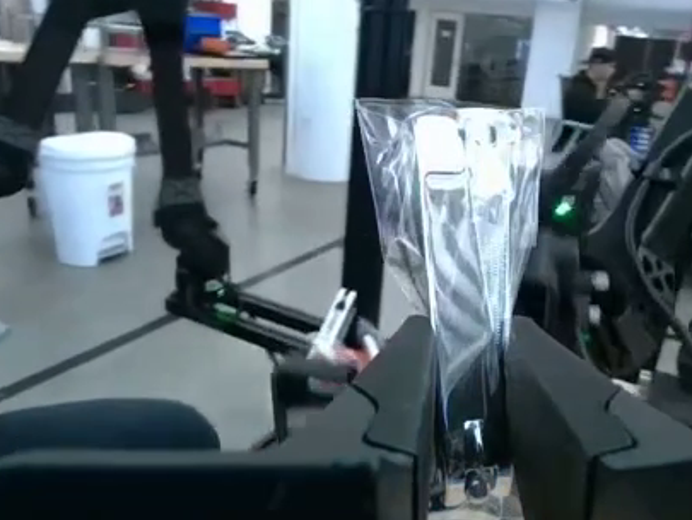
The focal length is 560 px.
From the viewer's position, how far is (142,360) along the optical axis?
211.0 centimetres

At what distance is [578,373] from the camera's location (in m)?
0.076

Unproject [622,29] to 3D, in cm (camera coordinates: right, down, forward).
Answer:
(223.2, -185.9, 419.4)

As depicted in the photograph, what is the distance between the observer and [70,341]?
221.1 cm

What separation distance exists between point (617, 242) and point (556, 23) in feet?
15.775

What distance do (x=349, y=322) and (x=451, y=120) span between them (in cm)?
48.1

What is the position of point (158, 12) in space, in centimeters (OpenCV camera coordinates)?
(-19.8, -26.4, 61.3)

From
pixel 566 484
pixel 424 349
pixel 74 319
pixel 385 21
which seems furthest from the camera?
pixel 74 319

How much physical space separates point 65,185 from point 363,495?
285.6 cm

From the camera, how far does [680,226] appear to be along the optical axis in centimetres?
30.5

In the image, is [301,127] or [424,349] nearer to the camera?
[424,349]

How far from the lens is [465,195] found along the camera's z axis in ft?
0.332

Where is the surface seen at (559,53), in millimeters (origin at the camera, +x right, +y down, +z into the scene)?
(1801, -1739, 4460)

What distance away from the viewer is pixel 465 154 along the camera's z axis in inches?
4.03

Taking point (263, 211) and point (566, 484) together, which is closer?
point (566, 484)

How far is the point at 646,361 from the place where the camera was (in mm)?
317

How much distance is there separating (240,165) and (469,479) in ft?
15.757

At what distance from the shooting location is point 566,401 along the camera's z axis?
6.9 cm

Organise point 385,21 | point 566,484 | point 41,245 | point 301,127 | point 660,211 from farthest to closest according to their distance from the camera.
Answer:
point 301,127 → point 41,245 → point 385,21 → point 660,211 → point 566,484

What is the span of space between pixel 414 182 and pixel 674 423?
0.195 feet

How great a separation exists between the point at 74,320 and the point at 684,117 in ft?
7.993

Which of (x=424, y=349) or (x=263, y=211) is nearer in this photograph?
(x=424, y=349)

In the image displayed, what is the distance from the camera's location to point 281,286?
8.854 ft
